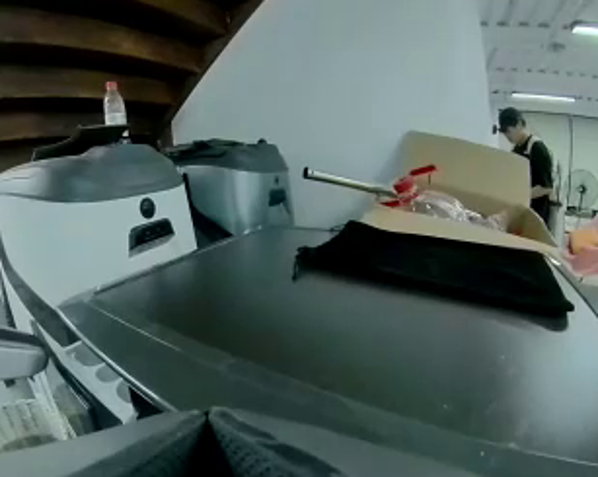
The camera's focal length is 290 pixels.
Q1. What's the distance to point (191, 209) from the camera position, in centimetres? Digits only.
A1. 119.4

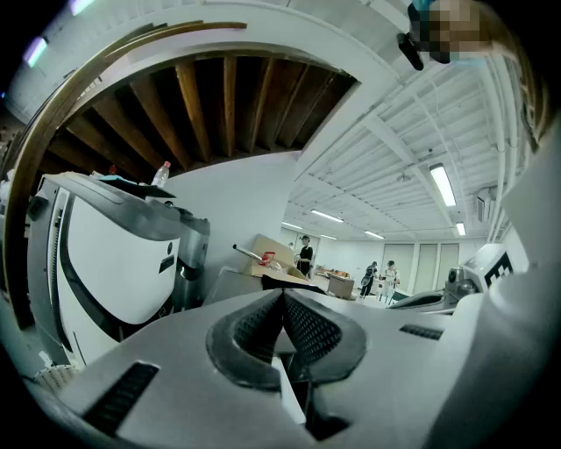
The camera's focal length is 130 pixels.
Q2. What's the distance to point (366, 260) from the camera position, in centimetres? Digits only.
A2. 483.5

